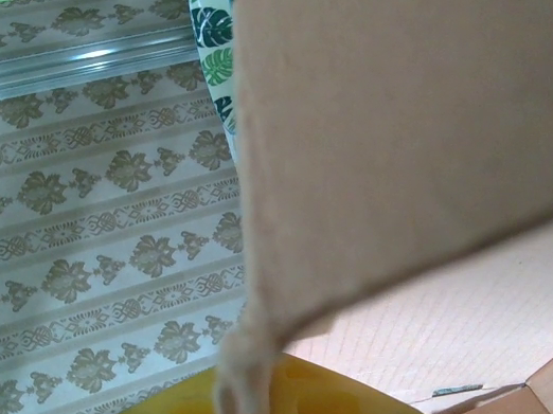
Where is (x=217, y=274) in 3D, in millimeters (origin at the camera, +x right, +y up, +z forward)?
(-96, -110, 665)

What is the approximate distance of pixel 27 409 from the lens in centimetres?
58.0

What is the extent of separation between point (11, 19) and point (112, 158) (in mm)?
225

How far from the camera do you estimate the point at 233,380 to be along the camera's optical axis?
0.247 feet

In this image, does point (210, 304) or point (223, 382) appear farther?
point (210, 304)

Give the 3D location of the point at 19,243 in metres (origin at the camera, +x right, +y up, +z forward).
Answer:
(-0.390, -0.054, 0.604)

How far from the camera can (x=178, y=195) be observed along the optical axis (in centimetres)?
66.6

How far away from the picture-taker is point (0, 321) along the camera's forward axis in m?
0.585

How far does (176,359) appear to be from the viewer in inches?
25.03

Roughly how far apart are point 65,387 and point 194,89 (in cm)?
50.9

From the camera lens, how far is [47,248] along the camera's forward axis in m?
0.612

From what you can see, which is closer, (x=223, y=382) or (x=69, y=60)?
(x=223, y=382)

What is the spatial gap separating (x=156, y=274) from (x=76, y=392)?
209 mm

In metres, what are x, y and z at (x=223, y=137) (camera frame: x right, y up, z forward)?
(-0.090, 0.117, 0.692)

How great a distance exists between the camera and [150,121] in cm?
66.9

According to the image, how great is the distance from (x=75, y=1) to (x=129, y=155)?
225mm

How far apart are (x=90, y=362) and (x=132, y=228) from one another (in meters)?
0.214

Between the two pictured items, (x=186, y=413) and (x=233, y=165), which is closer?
(x=186, y=413)

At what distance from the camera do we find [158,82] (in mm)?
678

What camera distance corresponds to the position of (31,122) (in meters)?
0.625

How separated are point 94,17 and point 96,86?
0.116 metres
